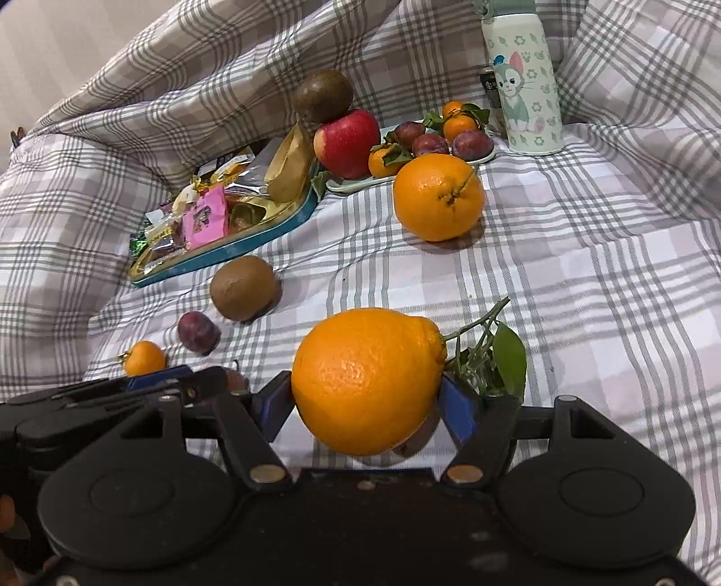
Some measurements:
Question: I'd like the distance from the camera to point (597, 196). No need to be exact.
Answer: 234 mm.

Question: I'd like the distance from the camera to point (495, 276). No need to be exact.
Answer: 220 mm.

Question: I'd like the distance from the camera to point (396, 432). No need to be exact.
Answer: 115 mm.

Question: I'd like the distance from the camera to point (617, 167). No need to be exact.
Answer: 243 mm.

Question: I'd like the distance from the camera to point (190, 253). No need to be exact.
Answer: 350 mm.

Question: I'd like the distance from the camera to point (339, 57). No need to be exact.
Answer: 342 mm.

